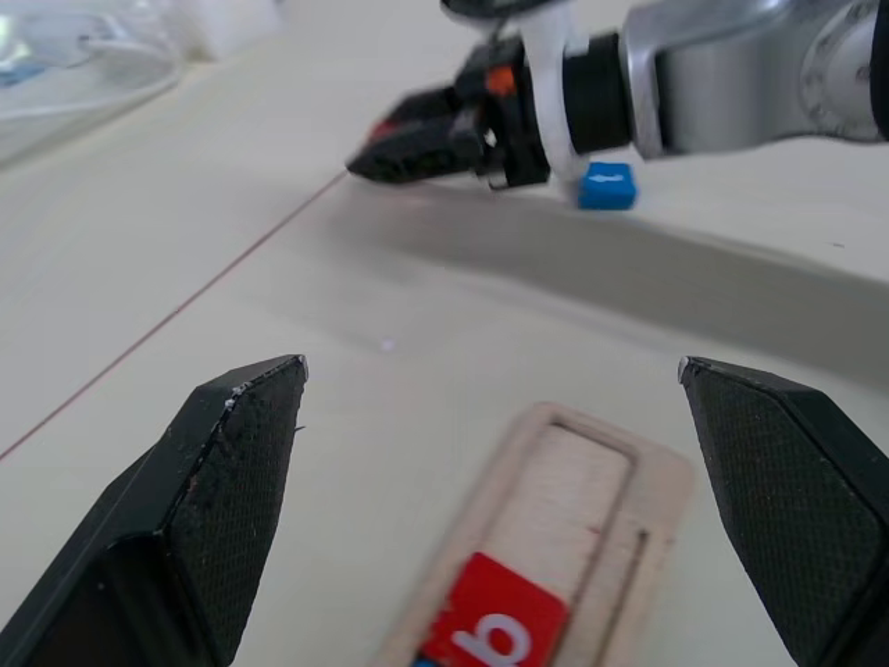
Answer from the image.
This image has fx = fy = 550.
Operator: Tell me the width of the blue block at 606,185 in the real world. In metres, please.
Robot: 0.028
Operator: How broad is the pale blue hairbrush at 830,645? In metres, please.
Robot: Pale blue hairbrush not visible.
